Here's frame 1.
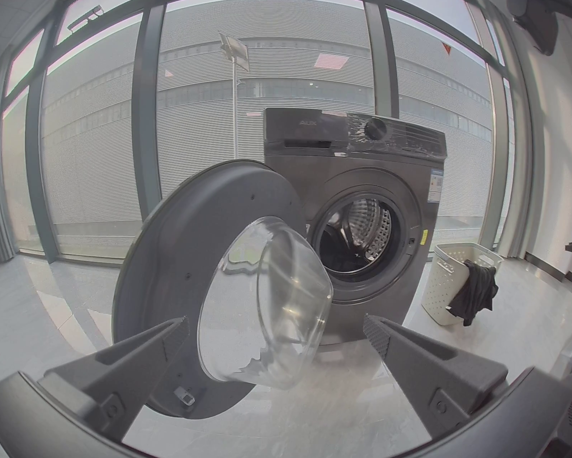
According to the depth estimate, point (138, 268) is 13.0 cm from the camera.
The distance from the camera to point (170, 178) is 102.2 cm.
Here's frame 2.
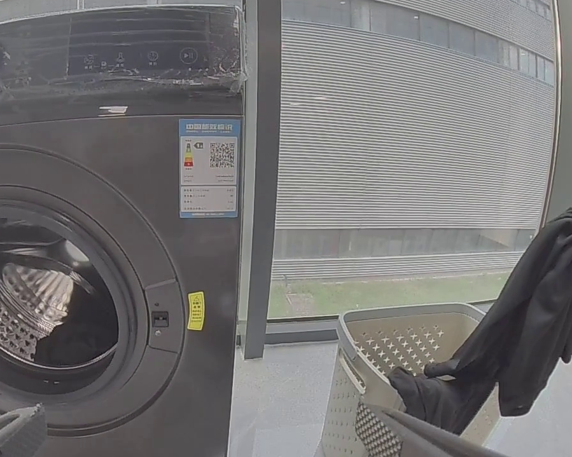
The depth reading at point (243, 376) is 96.2 cm.
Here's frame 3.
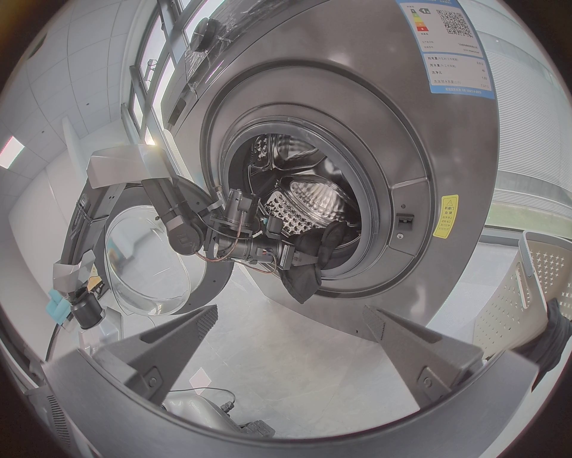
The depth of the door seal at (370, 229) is 19.4 cm.
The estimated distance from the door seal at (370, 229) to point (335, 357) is 46.7 cm.
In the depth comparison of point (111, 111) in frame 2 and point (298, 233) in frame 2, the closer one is point (111, 111) in frame 2.
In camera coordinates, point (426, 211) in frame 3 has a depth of 13.4 cm.
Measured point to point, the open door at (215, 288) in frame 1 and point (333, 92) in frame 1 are 121.7 cm apart.
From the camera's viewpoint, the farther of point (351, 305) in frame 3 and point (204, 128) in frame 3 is point (351, 305) in frame 3.
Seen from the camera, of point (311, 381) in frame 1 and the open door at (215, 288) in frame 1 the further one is point (311, 381) in frame 1.
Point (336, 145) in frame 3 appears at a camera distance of 15.6 cm.
